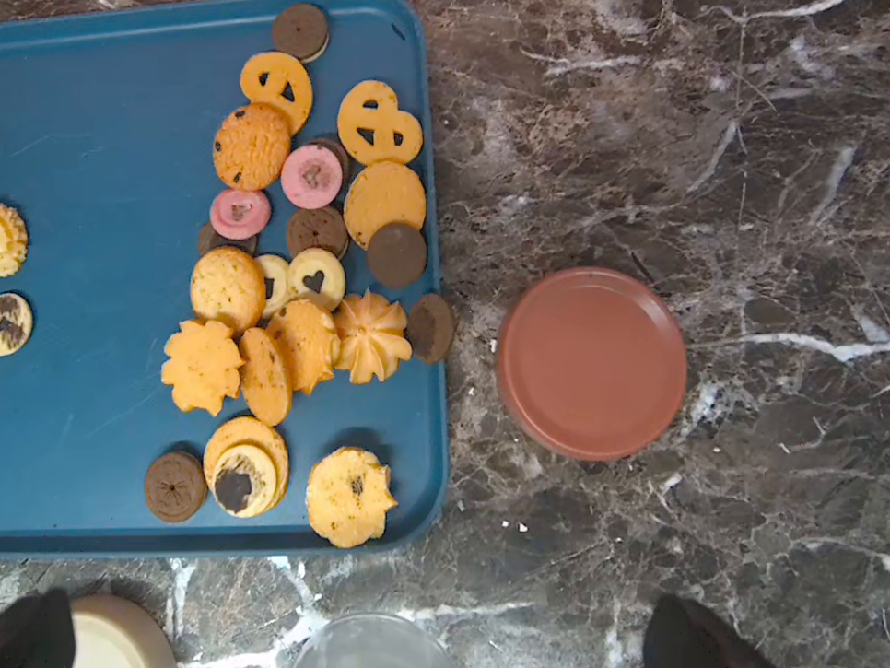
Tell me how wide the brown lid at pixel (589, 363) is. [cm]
I'd estimate 8.3 cm.

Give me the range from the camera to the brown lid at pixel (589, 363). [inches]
It's 11.0 in away.

